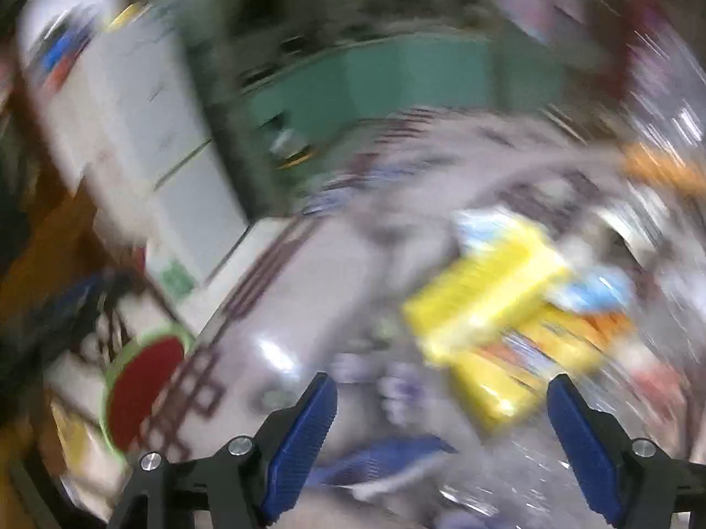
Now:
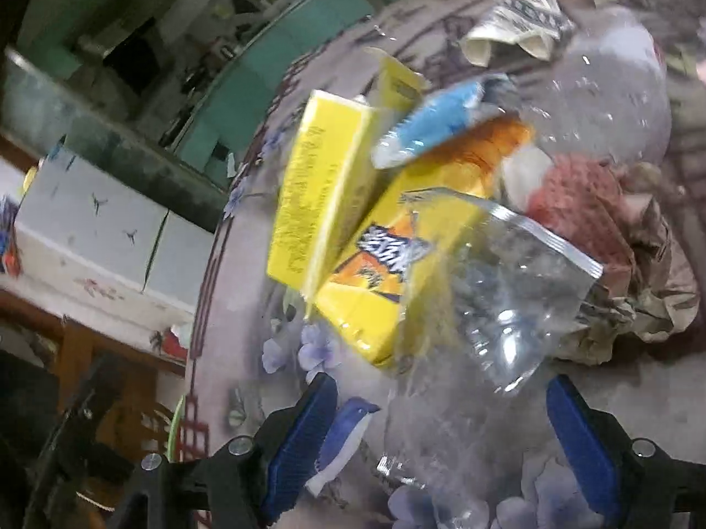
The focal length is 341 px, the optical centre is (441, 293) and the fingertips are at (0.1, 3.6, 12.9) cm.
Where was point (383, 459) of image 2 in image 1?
[445, 487]
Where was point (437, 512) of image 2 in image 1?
out of view
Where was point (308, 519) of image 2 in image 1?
[350, 520]
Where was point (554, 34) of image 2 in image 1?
[652, 247]
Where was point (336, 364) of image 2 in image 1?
[426, 405]
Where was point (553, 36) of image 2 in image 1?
[651, 248]
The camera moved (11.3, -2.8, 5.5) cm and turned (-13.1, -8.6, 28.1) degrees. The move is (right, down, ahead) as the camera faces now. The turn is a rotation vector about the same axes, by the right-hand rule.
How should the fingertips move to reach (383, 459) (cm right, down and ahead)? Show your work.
Match in image 1: (445, 487)
Lens distortion: too large to triangulate
Depth ≈ 16.2 cm
Right of the camera ≈ -3.0 cm
Down from the camera ≈ 8.7 cm
From the fingertips = (right, down, depth) − fingertips = (-3.0, 8.7, 16.2) − (0.1, 3.6, 12.9) = (-3.1, 5.1, 3.3) cm
If I closed now, would that point be between the fingertips? no
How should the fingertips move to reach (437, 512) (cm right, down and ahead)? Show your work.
Match in image 1: out of view, so can't triangulate
Depth ≈ 14.0 cm
Right of the camera ≈ -0.2 cm
Down from the camera ≈ 10.5 cm
From the fingertips = (right, down, depth) − fingertips = (-0.2, 10.5, 14.0) − (0.1, 3.6, 12.9) = (-0.3, 6.9, 1.1) cm
If I closed now, would that point be between the fingertips? no
